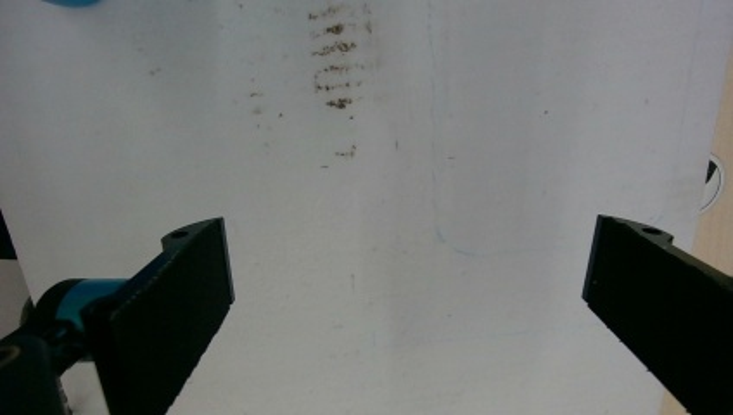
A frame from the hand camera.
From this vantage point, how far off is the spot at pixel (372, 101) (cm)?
25.1 cm
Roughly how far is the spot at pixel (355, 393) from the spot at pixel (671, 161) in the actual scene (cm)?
30.3 cm
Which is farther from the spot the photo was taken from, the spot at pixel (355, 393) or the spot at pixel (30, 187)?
the spot at pixel (355, 393)
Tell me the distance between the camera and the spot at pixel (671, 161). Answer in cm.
27.4 cm
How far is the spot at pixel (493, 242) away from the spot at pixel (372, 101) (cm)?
13.8 cm
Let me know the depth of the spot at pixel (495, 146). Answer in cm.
26.4 cm
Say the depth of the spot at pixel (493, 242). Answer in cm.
28.3 cm
